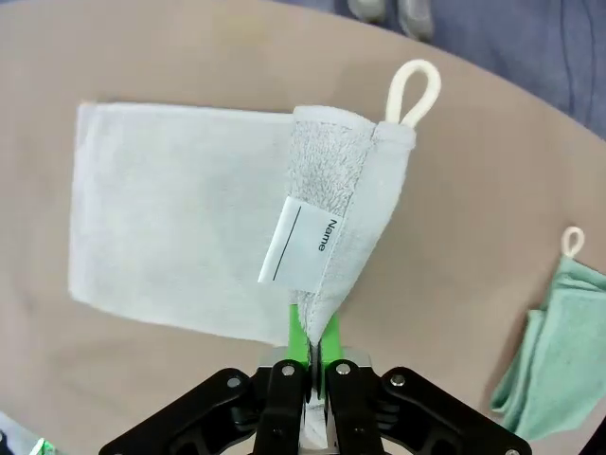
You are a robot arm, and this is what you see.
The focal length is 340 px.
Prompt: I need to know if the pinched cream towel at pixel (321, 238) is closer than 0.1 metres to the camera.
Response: No

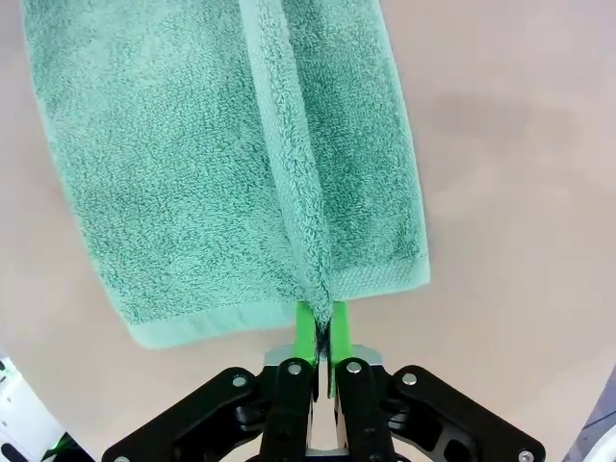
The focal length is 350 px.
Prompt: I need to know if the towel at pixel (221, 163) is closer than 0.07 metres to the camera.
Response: No

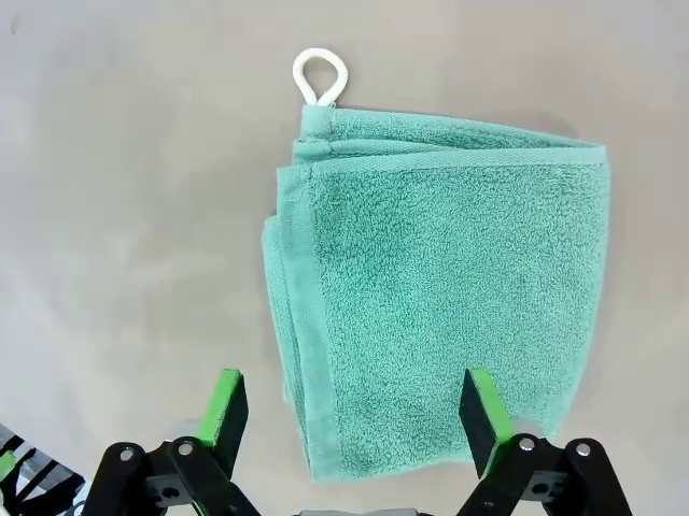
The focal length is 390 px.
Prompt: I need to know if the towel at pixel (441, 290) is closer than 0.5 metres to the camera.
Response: Yes

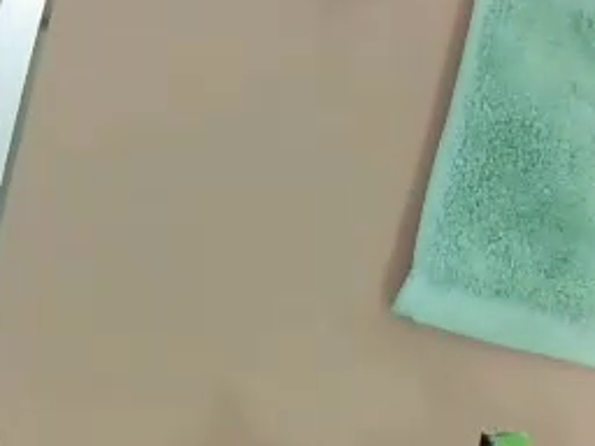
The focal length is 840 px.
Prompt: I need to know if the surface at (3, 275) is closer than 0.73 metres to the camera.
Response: Yes

